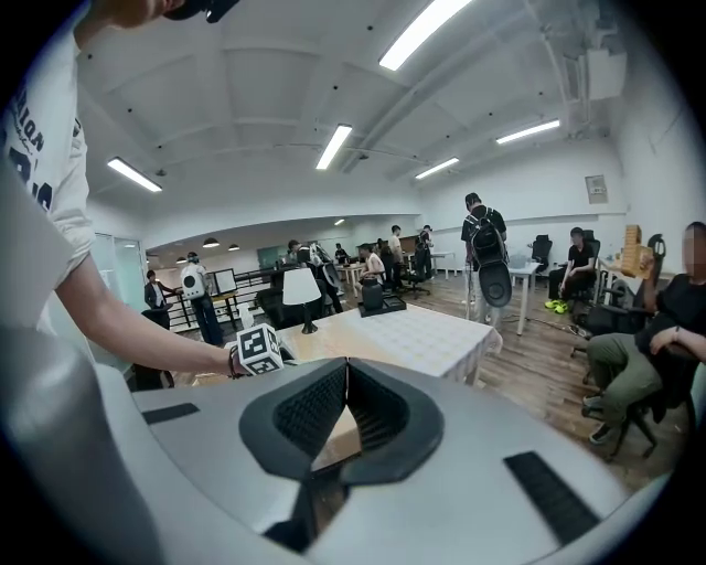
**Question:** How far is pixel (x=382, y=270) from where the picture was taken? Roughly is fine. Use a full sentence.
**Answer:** Looking through the camera, pixel (x=382, y=270) is about 120 in away.

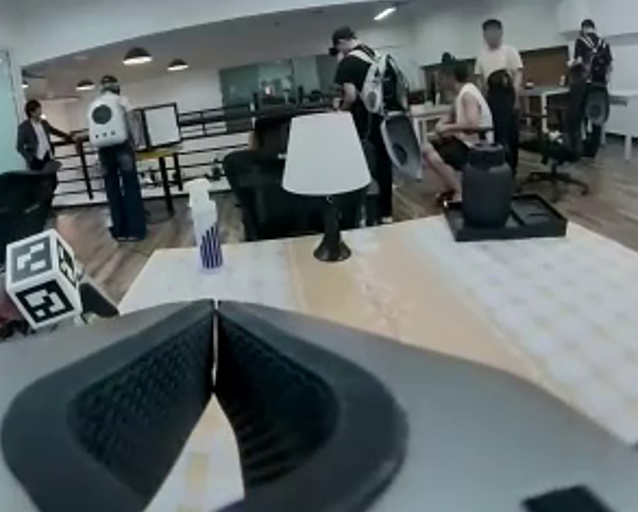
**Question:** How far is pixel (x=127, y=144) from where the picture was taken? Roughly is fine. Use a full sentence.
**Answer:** Looking through the camera, pixel (x=127, y=144) is about 95 in away.

